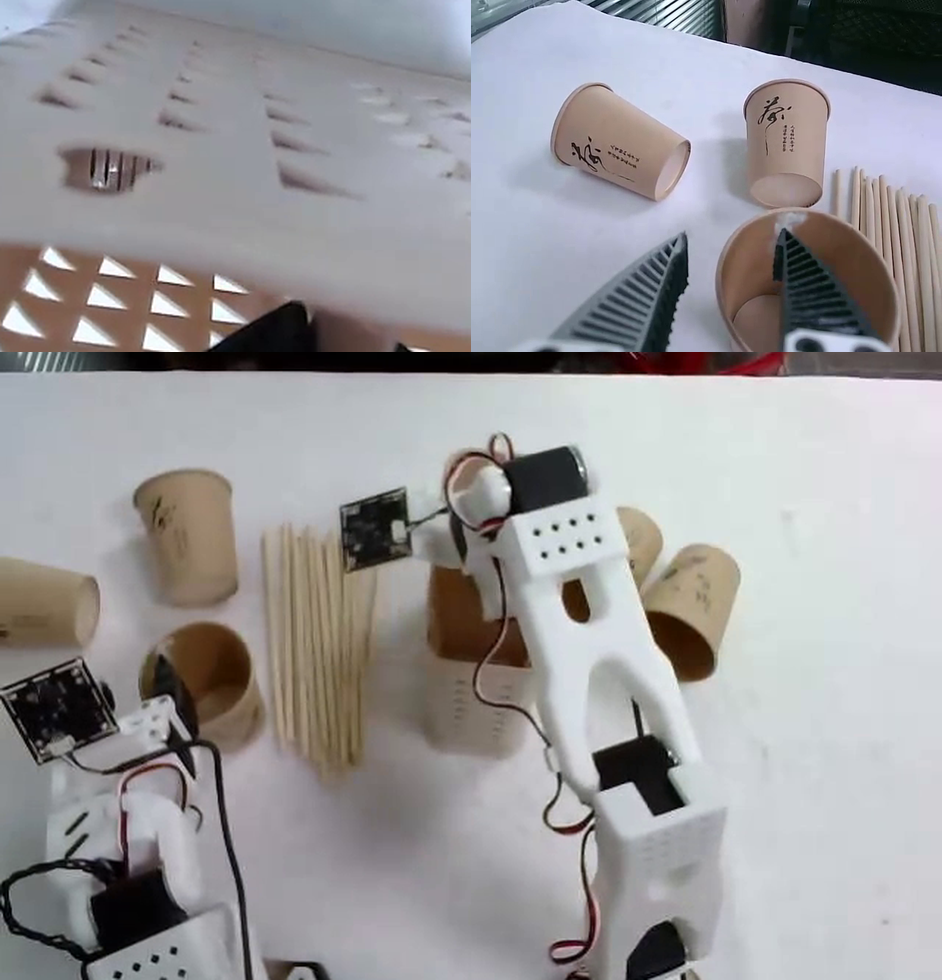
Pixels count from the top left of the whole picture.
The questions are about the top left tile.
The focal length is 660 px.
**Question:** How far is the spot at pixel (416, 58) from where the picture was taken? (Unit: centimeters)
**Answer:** 21.2 centimeters from the camera.

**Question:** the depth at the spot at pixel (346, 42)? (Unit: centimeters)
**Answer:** 20.9 centimeters, roughly.

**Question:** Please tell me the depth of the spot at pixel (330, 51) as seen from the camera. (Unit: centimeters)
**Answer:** About 21.0 centimeters.

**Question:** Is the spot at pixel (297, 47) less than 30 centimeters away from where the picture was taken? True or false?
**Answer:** True.

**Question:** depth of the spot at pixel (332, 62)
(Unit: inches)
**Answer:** 7.7 inches or so.

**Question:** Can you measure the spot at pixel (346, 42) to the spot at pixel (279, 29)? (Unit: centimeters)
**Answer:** Around 2.2 centimeters, point to point.

